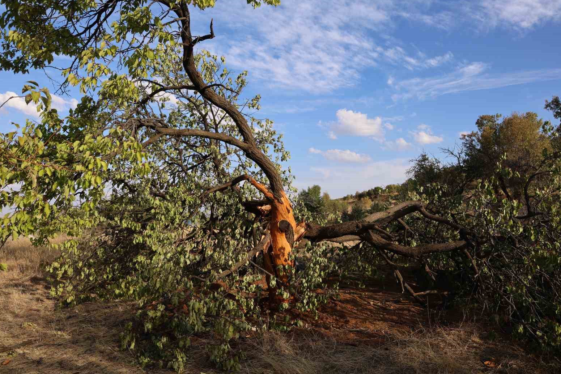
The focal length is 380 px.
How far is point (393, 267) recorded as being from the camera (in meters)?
6.96

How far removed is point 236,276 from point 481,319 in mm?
4059

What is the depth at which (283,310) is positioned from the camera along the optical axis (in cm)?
634

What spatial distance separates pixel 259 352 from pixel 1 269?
323 centimetres

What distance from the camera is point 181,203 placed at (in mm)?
5908

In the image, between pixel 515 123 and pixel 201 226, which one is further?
pixel 515 123

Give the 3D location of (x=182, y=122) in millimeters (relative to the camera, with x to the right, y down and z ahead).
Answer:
(-1973, -1299, 7646)

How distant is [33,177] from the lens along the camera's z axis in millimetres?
3377

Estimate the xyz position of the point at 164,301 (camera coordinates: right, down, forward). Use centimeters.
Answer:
(-157, 156, 517)

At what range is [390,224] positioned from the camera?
882cm

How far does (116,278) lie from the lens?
292 inches

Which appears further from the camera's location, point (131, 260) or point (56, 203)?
point (131, 260)

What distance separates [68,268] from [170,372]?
10.1 ft

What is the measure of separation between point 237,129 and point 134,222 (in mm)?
2683

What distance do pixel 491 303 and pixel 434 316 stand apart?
35.9 inches

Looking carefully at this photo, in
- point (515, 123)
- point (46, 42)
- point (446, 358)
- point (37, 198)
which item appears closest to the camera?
point (37, 198)

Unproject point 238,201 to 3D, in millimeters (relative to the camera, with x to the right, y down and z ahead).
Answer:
(-744, 257, 6682)

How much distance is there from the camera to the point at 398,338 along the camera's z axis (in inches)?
215

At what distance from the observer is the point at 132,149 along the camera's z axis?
4.30 meters

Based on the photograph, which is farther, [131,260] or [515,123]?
[515,123]

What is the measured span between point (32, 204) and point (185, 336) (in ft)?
8.10

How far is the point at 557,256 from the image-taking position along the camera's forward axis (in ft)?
15.0

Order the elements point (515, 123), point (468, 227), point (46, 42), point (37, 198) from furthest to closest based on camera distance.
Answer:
point (515, 123) > point (468, 227) > point (46, 42) > point (37, 198)
